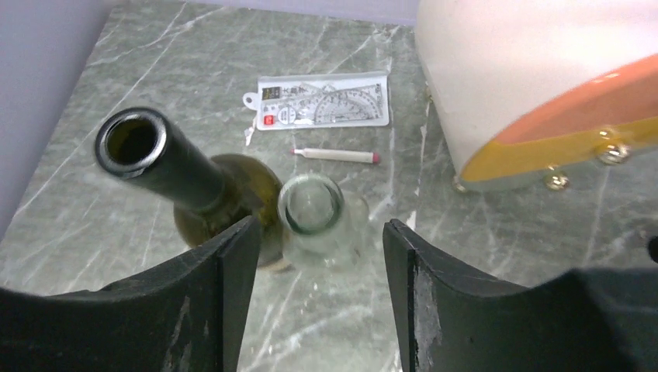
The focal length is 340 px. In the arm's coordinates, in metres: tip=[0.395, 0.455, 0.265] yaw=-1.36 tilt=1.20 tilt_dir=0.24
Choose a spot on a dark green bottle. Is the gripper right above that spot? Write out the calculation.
Dark green bottle: pixel (202, 194)
Where the gripper would land: (322, 226)
Offset right in the image ≈ -0.060 m
Offset up in the image ≈ 0.018 m
Image right, in the arm's axes = (cos(yaw), sin(yaw)) = (cos(-1.36), sin(-1.36)) = (0.209, -0.978)
Image up, in the arm's axes = (-sin(yaw), cos(yaw)) = (0.978, 0.209)
Move = offset right × image right + offset up × image up = -0.060 × (0.209, -0.978) + 0.018 × (0.978, 0.209) = (0.005, 0.062) m
Goal = tip + move = (0.395, 0.455) + (0.005, 0.062) = (0.400, 0.517) m
Distance to move = √(0.005² + 0.062²) = 0.062 m
Lined up (within 0.02 m)? 0.062 ≥ 0.02, so no
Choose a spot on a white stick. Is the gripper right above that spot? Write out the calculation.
White stick: pixel (333, 154)
Where the gripper would land: (322, 226)
Offset right in the image ≈ -0.013 m (as if seen from straight overhead; perspective puts the point's pixel right of the landing spot)
Offset up in the image ≈ 0.144 m
Image right, in the arm's axes = (cos(yaw), sin(yaw)) = (cos(-1.36), sin(-1.36)) = (0.209, -0.978)
Image up, in the arm's axes = (-sin(yaw), cos(yaw)) = (0.978, 0.209)
Move = offset right × image right + offset up × image up = -0.013 × (0.209, -0.978) + 0.144 × (0.978, 0.209) = (0.138, 0.043) m
Goal = tip + move = (0.395, 0.455) + (0.138, 0.043) = (0.533, 0.498) m
Distance to move = √(0.138² + 0.043²) = 0.145 m
Lined up (within 0.02 m)? 0.145 ≥ 0.02, so no
